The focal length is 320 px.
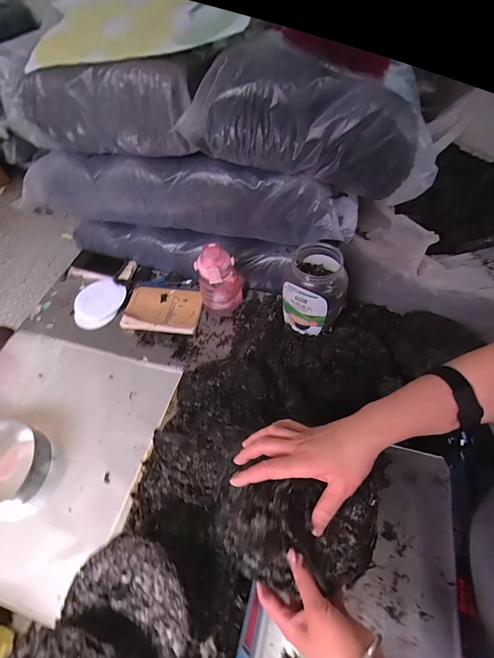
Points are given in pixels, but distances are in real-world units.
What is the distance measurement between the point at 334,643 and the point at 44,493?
1.996ft

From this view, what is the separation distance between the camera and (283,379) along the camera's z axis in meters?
0.717

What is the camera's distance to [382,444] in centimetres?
35.7

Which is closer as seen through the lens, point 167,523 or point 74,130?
point 167,523

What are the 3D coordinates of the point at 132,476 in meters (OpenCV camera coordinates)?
(-0.235, 0.301, 0.658)

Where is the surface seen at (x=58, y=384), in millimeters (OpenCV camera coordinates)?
(-447, 132, 763)

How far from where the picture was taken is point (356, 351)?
28.31 inches

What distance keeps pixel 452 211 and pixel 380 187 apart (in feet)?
1.040

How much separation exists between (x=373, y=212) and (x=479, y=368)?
18.94 inches

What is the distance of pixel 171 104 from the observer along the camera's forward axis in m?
0.631

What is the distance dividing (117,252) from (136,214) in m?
0.160

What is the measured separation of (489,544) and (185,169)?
83.5 cm

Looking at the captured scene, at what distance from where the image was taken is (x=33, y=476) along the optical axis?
63.7cm

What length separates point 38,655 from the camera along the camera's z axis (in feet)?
1.378

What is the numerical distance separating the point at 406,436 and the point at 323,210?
533mm

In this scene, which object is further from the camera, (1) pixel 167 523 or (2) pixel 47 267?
(2) pixel 47 267

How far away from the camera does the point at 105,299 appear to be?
36.07 inches

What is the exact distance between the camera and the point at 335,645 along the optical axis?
1.004 feet

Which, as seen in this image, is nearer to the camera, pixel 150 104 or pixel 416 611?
pixel 416 611

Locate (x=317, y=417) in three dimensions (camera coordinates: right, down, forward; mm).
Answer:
(145, 182, 663)

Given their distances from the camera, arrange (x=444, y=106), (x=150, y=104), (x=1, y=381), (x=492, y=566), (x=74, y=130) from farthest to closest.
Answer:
(x=444, y=106)
(x=1, y=381)
(x=74, y=130)
(x=150, y=104)
(x=492, y=566)

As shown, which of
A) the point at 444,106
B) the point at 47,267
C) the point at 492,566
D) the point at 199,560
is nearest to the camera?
the point at 492,566

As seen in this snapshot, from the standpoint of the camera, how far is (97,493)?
0.644 m
